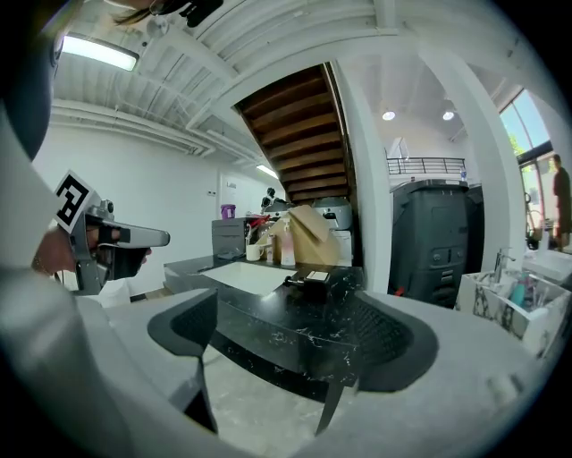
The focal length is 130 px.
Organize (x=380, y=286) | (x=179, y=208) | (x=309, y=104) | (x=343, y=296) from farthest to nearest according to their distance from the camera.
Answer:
(x=179, y=208) > (x=309, y=104) > (x=380, y=286) > (x=343, y=296)

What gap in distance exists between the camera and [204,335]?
0.062 meters

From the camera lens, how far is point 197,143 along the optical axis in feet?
6.456

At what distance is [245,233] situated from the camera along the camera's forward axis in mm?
1134

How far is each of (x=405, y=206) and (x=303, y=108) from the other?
1.616 m

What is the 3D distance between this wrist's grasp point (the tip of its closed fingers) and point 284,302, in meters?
0.291

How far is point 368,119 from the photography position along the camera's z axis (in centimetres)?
70.0

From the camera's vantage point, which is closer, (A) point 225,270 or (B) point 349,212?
(A) point 225,270

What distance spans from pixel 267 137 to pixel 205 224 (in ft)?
6.537

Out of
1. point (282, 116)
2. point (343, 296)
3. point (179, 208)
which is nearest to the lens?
point (343, 296)

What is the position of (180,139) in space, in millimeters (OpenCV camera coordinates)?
(-1755, -1485, 1736)

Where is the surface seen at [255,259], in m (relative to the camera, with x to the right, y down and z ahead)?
(-0.179, 0.207, 0.821)

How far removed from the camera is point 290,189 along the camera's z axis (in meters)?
2.734

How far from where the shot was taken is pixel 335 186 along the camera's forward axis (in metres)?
2.403

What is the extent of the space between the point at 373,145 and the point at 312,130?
125.2 centimetres

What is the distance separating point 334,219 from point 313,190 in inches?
50.47

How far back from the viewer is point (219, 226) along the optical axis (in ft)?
4.272

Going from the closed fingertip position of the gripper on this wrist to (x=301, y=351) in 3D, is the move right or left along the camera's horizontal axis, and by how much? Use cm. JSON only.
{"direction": "right", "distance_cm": 4.3}

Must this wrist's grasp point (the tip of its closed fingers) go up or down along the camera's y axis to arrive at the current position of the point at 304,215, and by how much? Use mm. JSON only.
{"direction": "up", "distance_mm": 124}

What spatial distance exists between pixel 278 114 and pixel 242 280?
6.663 ft

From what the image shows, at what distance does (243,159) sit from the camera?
2.939m

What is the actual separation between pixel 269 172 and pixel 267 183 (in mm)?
711

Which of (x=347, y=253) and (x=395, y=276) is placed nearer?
(x=395, y=276)

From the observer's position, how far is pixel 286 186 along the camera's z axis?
270.0 centimetres

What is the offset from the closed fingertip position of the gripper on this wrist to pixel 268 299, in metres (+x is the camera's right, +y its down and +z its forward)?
(-0.038, 0.162, 0.265)

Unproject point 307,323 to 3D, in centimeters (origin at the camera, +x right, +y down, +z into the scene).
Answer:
(5.3, 21.2, 25.8)

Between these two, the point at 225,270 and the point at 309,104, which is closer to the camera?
the point at 225,270
